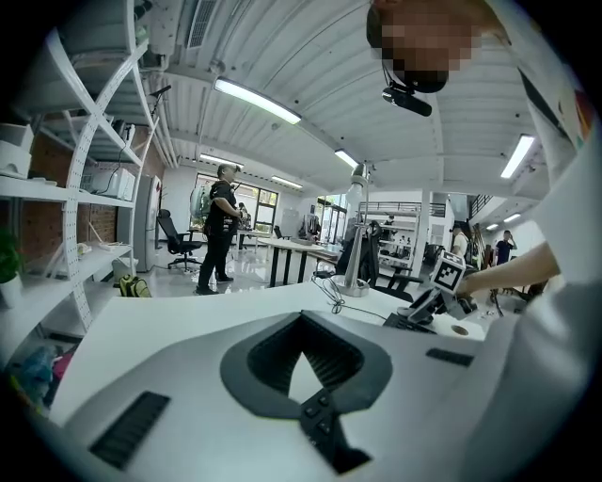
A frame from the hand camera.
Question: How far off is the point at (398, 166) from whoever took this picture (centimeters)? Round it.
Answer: About 282 centimeters

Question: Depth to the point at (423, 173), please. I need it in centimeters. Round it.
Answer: About 277 centimeters

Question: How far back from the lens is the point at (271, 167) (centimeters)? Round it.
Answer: About 368 centimeters

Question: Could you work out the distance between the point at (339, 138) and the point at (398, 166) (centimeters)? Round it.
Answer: About 167 centimeters

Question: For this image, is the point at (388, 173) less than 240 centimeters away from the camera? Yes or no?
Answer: No

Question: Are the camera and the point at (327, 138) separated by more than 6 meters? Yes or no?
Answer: No

